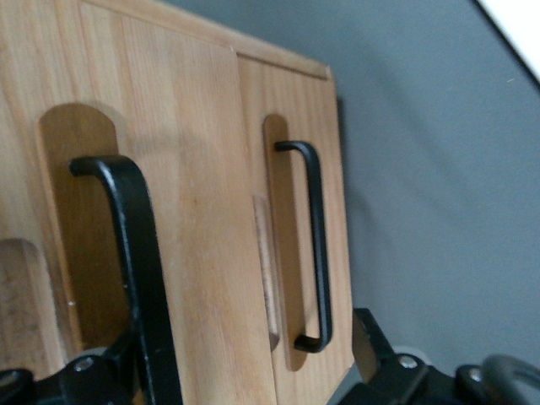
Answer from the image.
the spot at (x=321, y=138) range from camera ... 29.3 cm
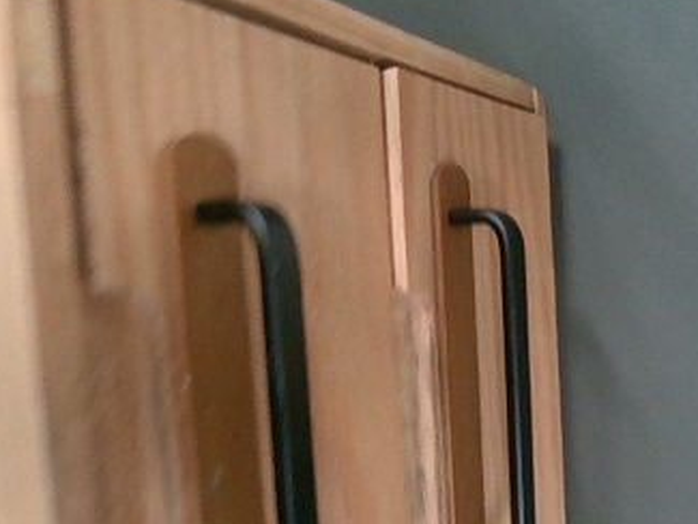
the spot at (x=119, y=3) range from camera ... 24.4 cm
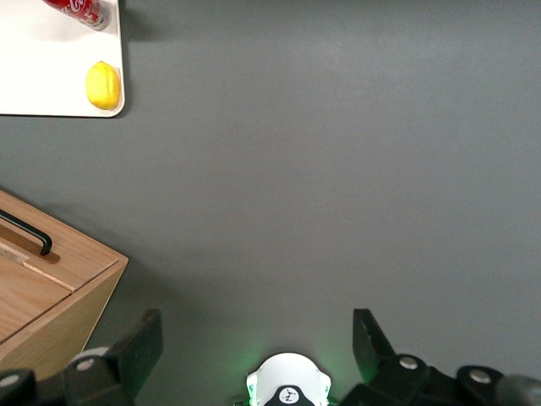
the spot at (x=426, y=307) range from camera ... 69.7 cm
